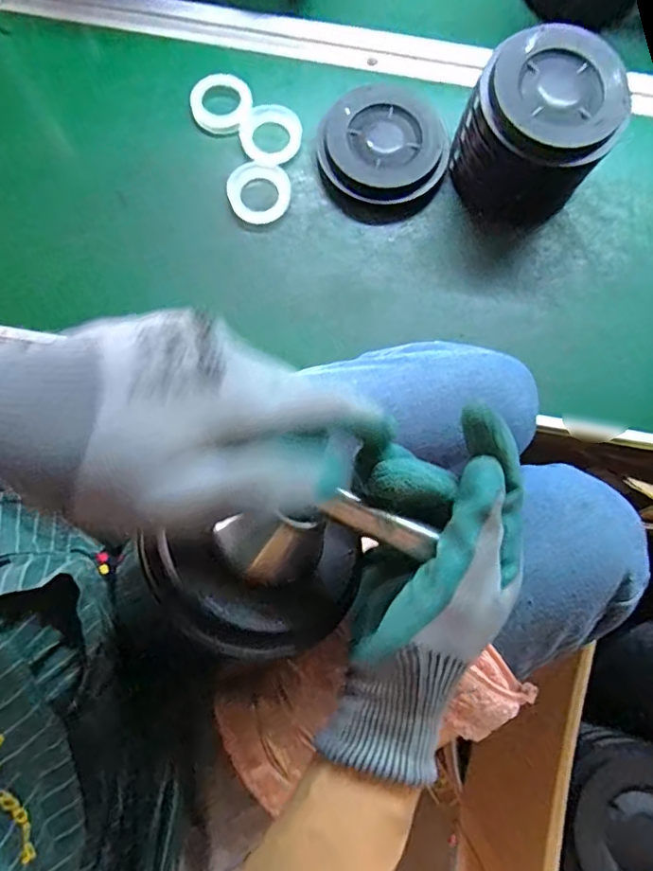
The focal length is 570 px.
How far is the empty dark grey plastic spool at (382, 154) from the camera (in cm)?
54.0
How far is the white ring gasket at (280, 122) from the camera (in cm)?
54.7
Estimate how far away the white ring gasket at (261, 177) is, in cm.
53.8
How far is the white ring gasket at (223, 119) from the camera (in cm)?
54.9
